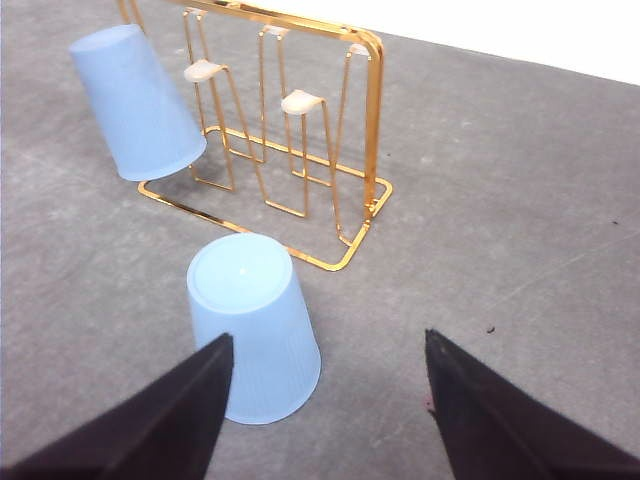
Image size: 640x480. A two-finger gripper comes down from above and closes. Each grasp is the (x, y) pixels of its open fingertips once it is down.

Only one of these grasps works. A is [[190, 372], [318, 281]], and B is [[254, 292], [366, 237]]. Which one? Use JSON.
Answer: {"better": "A", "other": "finger_hits_object"}

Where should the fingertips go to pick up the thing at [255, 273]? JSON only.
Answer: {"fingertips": [[174, 333], [318, 294]]}

